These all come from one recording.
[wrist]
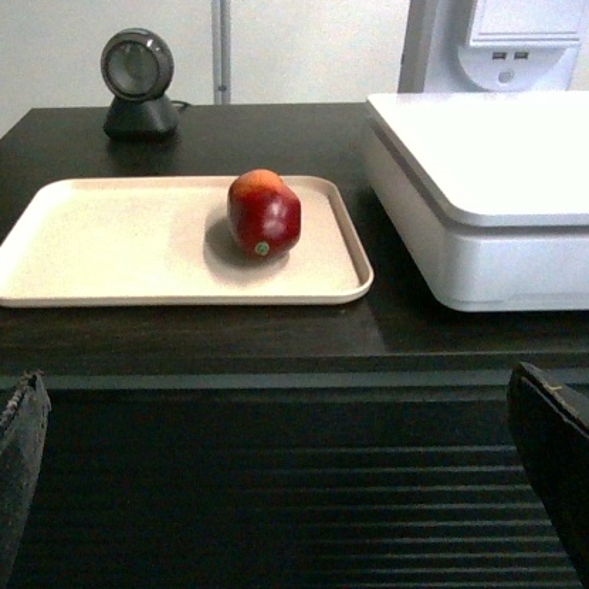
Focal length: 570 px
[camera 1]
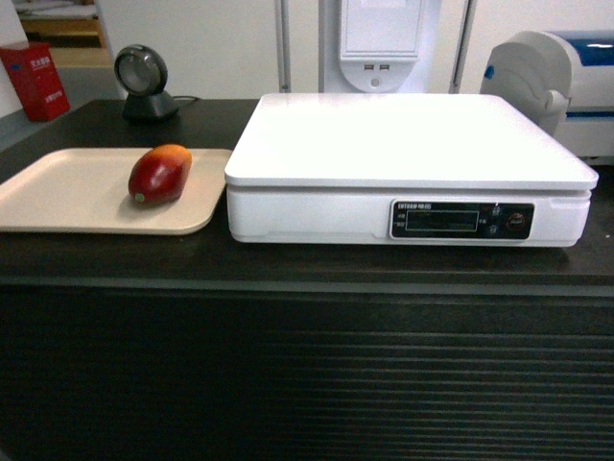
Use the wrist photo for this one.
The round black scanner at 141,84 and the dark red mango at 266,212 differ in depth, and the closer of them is the dark red mango.
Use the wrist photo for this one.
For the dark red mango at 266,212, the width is fifty-eight millimetres.
